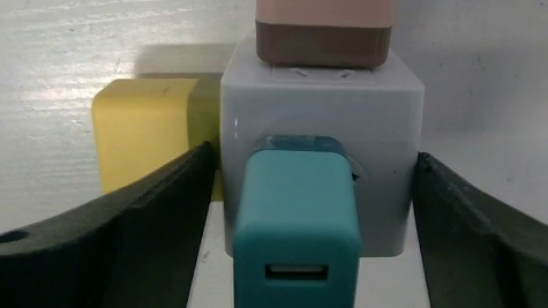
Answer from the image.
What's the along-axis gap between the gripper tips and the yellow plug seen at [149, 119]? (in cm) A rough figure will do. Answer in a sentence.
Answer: The forward distance from the fingertips along the gripper's pointing direction to the yellow plug seen at [149, 119] is 1 cm.
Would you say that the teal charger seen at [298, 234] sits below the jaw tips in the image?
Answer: Yes.
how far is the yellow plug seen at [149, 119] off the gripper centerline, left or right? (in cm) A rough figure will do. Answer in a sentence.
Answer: Taken left-right from the claw, the yellow plug seen at [149, 119] is located 5 cm left.
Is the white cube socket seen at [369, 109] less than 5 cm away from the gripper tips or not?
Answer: yes
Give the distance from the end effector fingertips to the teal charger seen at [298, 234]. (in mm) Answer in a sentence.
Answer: Right now, the teal charger seen at [298, 234] is 62 mm from the gripper tips.
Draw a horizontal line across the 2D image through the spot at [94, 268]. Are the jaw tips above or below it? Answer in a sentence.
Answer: The jaw tips appear above the spot at [94, 268] in the 2D image.
